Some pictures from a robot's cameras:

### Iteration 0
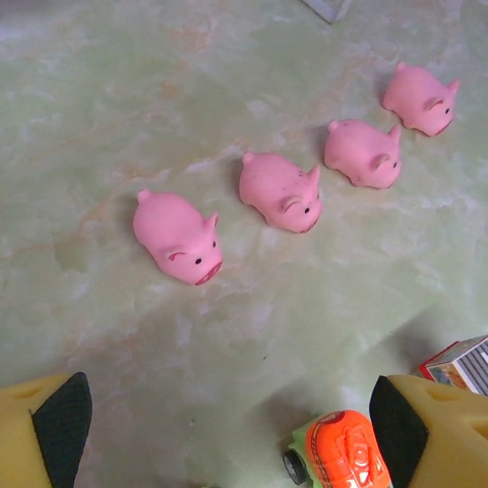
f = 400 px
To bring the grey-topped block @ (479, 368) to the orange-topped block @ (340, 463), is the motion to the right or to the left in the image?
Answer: Left.

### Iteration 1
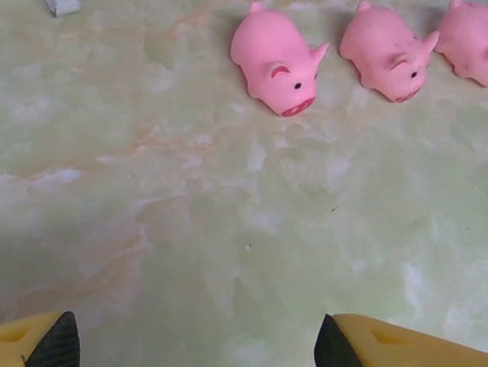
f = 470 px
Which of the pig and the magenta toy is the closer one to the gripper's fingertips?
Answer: The pig.
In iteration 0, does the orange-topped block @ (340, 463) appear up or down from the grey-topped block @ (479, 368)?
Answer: Down.

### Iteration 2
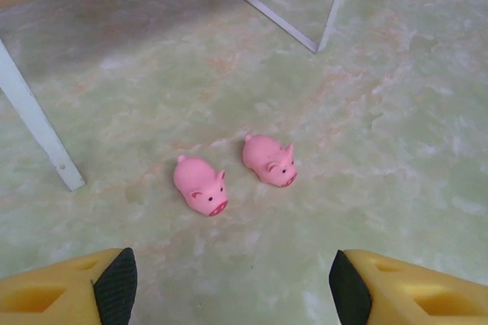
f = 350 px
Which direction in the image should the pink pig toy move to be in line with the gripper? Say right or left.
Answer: Right.
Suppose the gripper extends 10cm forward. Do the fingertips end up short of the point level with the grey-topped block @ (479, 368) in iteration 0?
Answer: No.
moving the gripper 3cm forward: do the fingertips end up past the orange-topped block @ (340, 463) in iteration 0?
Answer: Yes.
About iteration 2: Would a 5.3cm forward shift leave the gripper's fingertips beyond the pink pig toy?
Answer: No.
